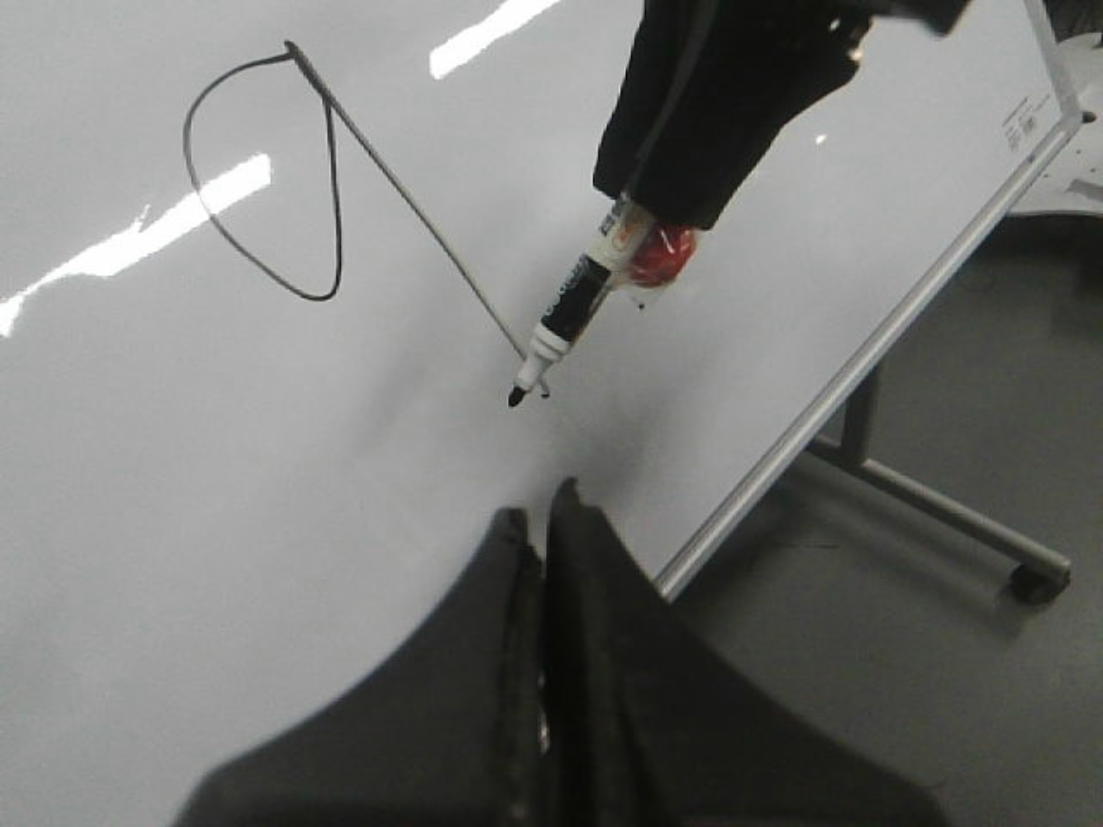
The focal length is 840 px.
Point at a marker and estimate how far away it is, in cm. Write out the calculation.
Pixel: (629, 223)
Opposite edges: (557, 294), (591, 317)
Span in pixels = √((591 − 557)² + (317 − 294)²) = 41 px
Physical span ≈ 1.3 cm
Depth = focal length × physical span ÷ span in pixels = 840 × 1.3 ÷ 41 = 26.6 cm
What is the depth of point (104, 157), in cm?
31.8
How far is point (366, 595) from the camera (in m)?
0.380
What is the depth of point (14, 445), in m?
0.305
